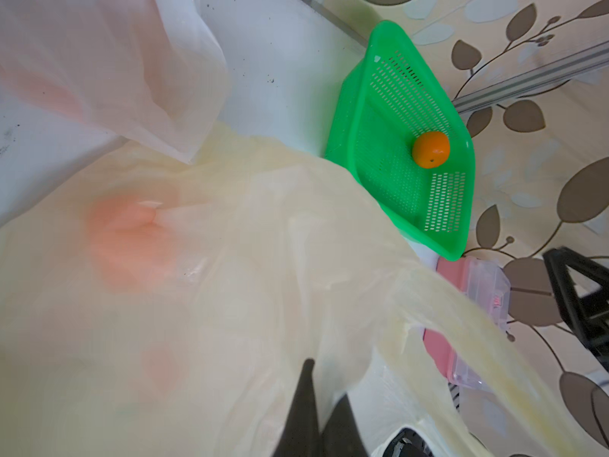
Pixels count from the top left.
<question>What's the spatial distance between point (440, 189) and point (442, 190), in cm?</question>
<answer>about 0.5 cm</answer>
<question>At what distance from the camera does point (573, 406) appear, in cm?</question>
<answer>about 51.2 cm</answer>
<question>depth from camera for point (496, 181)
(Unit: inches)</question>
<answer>about 25.4 in</answer>
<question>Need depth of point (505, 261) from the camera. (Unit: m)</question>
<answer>about 0.620 m</answer>
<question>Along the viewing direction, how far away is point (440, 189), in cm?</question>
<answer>about 56.4 cm</answer>
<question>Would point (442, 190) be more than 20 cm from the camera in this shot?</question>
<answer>yep</answer>
